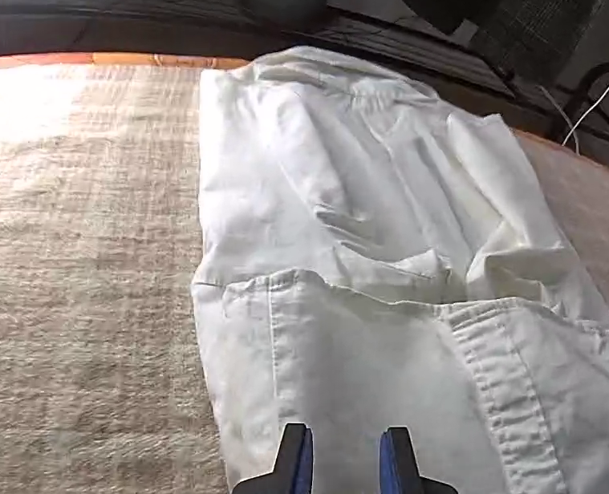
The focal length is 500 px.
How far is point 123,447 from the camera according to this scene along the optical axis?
0.445 feet

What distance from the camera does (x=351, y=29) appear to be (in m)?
0.77

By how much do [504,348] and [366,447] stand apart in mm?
73

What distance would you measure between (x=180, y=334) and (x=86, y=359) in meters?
0.04

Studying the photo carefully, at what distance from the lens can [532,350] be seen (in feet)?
0.58

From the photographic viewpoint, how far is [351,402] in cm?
14.6

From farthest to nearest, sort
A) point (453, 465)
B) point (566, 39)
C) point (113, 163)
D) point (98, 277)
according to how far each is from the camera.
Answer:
point (566, 39)
point (113, 163)
point (98, 277)
point (453, 465)

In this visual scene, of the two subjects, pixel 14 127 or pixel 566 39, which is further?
pixel 566 39

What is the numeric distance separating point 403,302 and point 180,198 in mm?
111

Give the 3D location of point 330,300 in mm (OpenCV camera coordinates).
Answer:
(9, 18, 171)

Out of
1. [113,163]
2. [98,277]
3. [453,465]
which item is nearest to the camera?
[453,465]

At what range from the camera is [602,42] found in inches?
43.90

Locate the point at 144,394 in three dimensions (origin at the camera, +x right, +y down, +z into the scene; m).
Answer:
(-0.052, 0.046, 0.150)

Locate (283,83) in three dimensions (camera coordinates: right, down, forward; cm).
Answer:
(-1.5, -10.8, 31.5)

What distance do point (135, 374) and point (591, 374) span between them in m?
0.18

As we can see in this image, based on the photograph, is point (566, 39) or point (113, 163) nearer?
point (113, 163)

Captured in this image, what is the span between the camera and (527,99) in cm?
82.1

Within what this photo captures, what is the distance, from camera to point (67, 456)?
128mm

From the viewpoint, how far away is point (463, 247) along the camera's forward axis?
0.799 ft

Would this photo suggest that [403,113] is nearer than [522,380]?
No

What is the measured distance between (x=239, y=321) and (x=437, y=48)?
2.711ft

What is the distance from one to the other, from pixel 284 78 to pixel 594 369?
256mm

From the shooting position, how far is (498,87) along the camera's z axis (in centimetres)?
83.3
